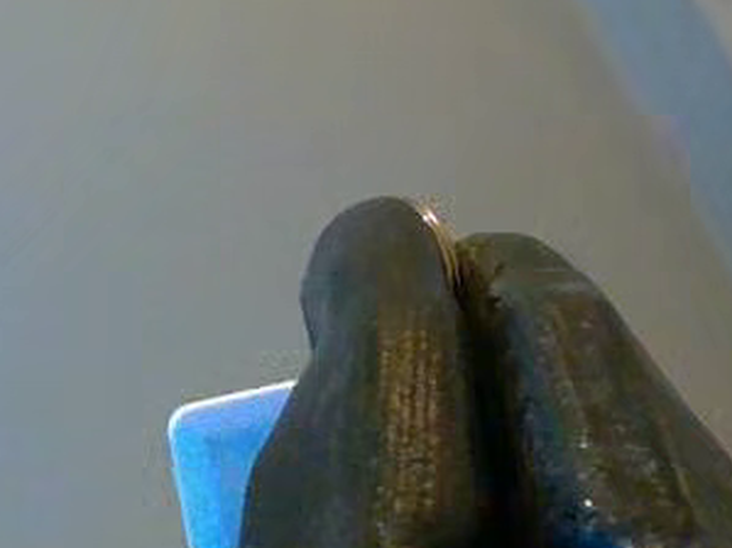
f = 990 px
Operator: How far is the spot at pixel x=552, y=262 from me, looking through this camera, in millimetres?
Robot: Roughly 80 millimetres.
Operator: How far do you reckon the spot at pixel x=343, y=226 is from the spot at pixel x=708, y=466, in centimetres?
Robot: The distance is about 4.0 centimetres.
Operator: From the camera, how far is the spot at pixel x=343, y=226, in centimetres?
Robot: About 9.2 centimetres from the camera.
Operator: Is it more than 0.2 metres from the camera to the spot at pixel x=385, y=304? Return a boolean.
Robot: false
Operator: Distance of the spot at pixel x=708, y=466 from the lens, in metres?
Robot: Approximately 0.065 metres.
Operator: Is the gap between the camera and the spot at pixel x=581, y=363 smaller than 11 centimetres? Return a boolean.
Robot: true
